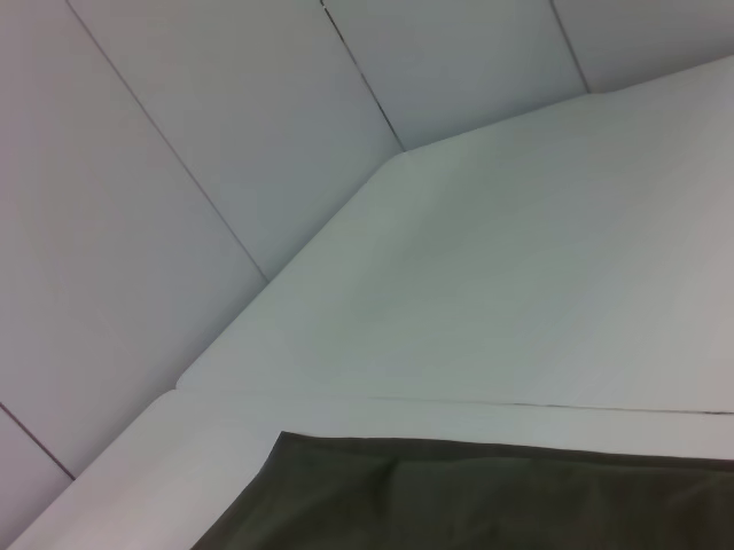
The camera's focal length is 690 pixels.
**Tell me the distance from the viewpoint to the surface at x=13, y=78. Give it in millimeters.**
826 millimeters

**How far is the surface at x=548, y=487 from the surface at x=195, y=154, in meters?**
0.724 meters

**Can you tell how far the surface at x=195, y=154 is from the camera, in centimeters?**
98.4 centimeters

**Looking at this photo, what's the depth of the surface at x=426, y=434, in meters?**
0.546 meters

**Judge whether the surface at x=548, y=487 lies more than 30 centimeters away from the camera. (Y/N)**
Y

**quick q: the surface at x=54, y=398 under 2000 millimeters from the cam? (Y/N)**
Y

